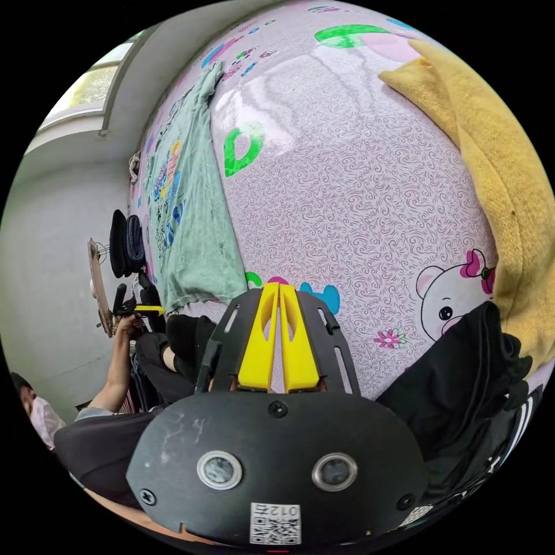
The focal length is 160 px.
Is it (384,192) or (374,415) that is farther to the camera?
(384,192)

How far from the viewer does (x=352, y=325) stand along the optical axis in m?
0.223

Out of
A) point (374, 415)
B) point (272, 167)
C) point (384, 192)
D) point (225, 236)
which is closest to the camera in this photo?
point (374, 415)

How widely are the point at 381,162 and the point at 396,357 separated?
0.273 metres

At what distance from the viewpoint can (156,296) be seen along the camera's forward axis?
3.075ft

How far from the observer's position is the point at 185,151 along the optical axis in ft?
1.395

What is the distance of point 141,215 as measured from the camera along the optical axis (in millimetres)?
1076

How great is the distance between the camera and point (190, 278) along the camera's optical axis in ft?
1.742

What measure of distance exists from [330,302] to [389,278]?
0.094 meters

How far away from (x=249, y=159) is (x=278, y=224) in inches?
6.61

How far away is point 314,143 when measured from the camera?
199 mm

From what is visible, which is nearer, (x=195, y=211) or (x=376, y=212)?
(x=376, y=212)

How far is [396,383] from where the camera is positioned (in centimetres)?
17.9

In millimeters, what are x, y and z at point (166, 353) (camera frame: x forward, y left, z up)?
(613, 494, -312)

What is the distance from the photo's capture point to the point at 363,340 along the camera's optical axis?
0.708 feet

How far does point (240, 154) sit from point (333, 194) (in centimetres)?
24.2

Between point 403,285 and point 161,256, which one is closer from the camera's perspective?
point 403,285

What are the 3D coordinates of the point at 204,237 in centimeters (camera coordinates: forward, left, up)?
(42.6, 19.8, 13.4)

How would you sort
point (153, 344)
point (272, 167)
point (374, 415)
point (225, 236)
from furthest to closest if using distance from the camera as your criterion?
point (153, 344) → point (225, 236) → point (272, 167) → point (374, 415)

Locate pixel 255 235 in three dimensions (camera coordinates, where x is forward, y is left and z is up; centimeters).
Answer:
(31.1, 3.8, 9.6)

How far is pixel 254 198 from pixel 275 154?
95 mm

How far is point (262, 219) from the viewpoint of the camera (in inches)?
11.48

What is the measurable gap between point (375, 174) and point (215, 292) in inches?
17.44
